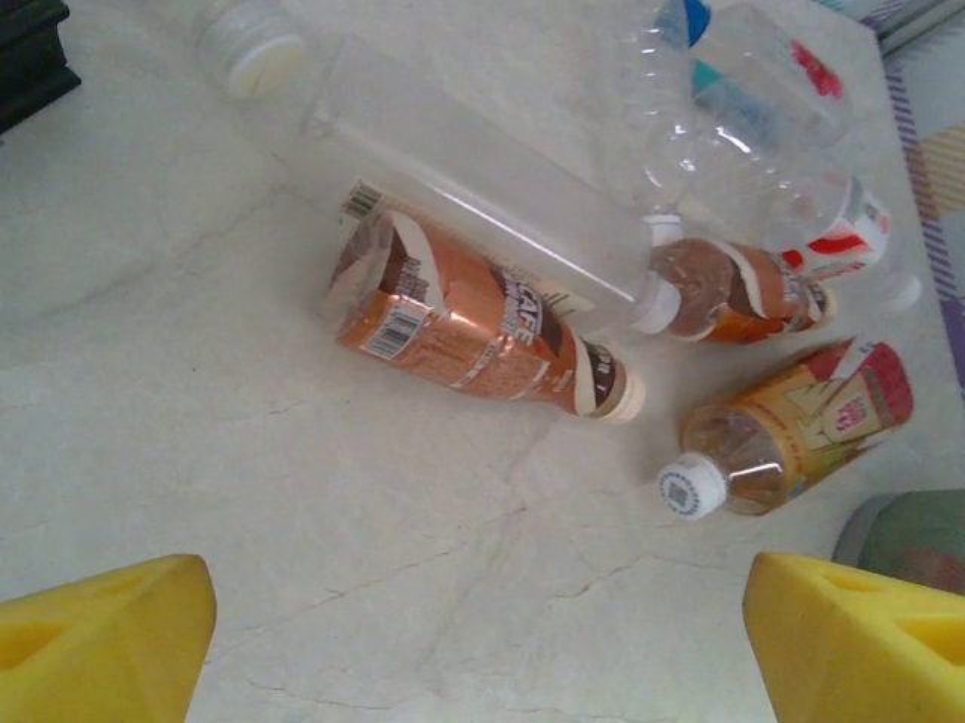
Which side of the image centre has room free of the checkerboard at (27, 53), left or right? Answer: Right
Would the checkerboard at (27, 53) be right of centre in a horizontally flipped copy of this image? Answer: Yes
